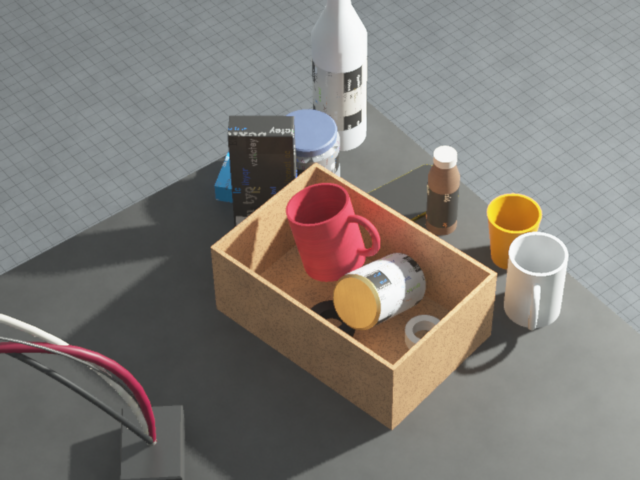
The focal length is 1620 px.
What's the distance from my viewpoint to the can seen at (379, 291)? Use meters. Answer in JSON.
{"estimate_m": 2.02}
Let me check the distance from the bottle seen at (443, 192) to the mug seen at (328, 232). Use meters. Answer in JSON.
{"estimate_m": 0.21}
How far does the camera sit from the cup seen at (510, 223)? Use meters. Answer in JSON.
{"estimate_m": 2.18}
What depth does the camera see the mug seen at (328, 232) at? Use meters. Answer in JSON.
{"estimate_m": 2.02}
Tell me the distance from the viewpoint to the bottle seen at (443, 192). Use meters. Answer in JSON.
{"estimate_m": 2.16}
